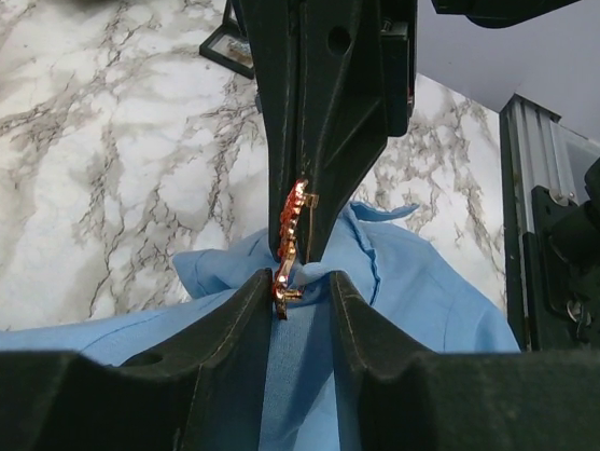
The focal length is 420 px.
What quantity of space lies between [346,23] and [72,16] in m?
0.44

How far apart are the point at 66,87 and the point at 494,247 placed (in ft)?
1.54

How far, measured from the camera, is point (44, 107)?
38.2 centimetres

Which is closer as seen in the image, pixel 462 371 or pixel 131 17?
pixel 462 371

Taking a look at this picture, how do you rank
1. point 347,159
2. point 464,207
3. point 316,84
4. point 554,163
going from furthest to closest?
point 554,163 > point 464,207 > point 347,159 > point 316,84

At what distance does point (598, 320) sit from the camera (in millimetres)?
438

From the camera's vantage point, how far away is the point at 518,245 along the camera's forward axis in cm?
48.7

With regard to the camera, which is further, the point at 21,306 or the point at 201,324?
the point at 21,306

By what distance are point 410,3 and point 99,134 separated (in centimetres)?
31.2

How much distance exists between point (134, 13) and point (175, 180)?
254 mm

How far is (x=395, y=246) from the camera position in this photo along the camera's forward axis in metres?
0.38

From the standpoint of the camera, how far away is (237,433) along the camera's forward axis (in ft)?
0.28

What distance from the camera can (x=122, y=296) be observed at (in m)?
0.31

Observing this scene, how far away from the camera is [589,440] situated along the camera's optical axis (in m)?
0.03

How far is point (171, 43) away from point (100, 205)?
0.24m

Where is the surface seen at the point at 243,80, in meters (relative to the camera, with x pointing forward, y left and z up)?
(0.492, 0.065, 0.168)

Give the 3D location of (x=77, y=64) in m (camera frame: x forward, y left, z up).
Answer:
(0.424, 0.221, 0.159)

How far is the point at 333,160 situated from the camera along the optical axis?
163 millimetres

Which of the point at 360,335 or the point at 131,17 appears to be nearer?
the point at 360,335

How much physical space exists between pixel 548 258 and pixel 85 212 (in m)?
0.47

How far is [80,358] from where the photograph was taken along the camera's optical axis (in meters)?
0.04

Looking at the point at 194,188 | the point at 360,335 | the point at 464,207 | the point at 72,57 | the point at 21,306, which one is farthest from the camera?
the point at 464,207

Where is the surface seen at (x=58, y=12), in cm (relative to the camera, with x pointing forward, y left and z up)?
(45.9, 25.8, 22.8)
